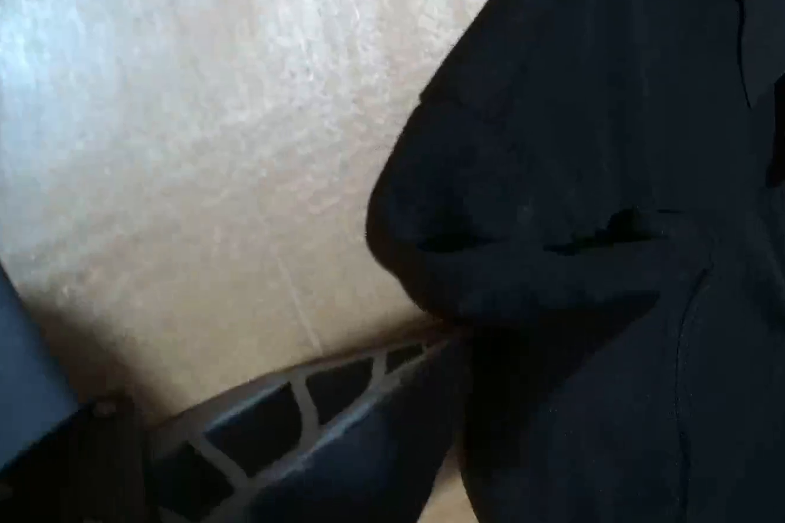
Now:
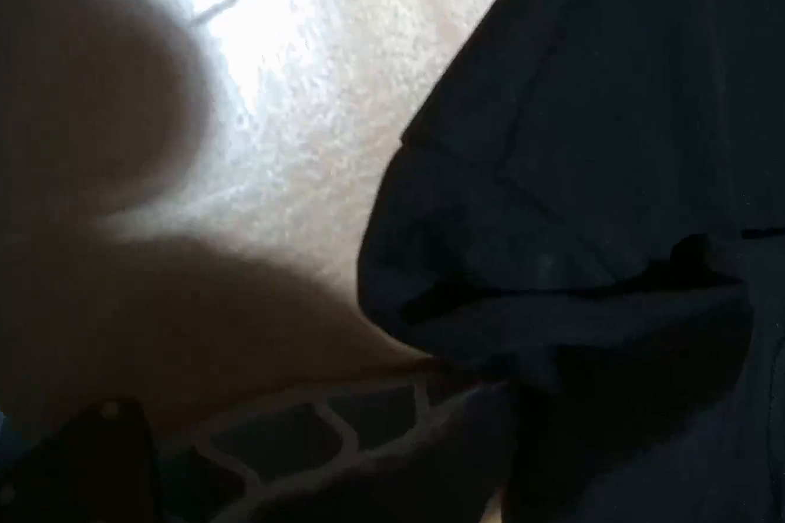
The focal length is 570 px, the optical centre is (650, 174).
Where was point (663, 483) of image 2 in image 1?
[605, 427]
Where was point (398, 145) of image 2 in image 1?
[417, 104]
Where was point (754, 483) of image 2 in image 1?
[669, 435]
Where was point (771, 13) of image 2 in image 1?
[680, 29]
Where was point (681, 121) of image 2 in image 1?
[621, 110]
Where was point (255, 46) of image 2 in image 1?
[324, 9]
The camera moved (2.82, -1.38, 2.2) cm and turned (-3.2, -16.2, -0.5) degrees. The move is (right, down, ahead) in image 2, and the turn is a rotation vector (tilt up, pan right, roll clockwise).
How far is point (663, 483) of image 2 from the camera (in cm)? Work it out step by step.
Same point in image 1: (605, 427)
Lens distortion: too large to triangulate
Depth by eye ≈ 13.5 cm
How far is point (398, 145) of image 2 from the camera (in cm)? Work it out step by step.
Same point in image 1: (417, 104)
Lens distortion: small
Without the rotation = (417, 104) rotated by (3.2, 16.2, 0.5) degrees = (589, 76)
Disparity in x = 589 - 398 = 191 px
Pixels from centre = 589 - 650 = -61 px
Depth = (focal length · move right - pixels from centre · move ahead) / disparity = (570 · 2.82 - (-61) · 2.2) / 191 = (1607.4 - (-134.2)) / 191 = 1741.6 / 191 = 9.1 cm
